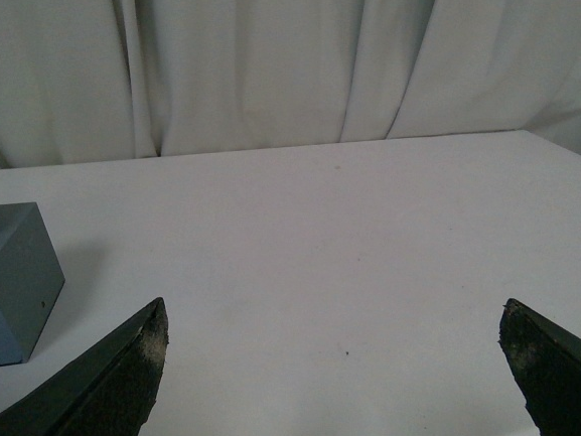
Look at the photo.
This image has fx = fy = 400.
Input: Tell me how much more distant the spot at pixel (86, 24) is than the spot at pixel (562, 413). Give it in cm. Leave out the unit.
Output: 39.6
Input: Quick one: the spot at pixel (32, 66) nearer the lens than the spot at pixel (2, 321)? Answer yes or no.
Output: No.
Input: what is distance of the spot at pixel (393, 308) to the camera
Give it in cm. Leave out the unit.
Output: 33.2
